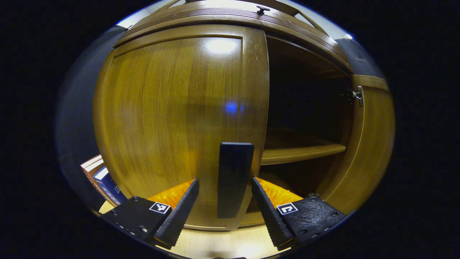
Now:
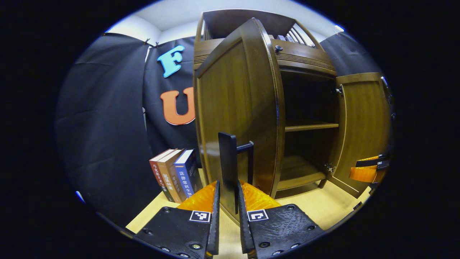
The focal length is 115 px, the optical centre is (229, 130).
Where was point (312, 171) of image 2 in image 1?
hidden
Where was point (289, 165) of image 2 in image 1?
hidden
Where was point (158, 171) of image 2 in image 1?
[90, 180]
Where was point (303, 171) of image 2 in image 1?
hidden
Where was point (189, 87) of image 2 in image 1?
hidden
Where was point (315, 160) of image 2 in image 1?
[294, 186]
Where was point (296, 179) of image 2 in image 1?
hidden
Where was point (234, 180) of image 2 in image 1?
on the gripper
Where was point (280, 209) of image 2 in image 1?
on the gripper
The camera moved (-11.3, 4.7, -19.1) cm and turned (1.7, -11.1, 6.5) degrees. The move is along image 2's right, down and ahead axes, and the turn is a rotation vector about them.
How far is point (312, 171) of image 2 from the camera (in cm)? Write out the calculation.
Same point in image 1: hidden, so can't triangulate
Depth by eye ≈ 44.2 cm
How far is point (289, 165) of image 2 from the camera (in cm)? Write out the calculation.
Same point in image 1: hidden, so can't triangulate
Depth by eye ≈ 55.3 cm
